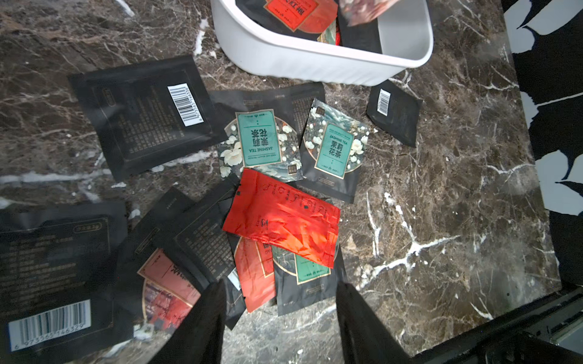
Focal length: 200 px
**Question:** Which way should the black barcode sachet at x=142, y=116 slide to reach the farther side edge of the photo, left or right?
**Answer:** right

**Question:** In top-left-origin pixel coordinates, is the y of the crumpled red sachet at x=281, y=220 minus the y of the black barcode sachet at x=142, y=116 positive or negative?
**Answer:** positive

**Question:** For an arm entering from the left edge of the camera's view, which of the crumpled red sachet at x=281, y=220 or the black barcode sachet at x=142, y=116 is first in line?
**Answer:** the black barcode sachet

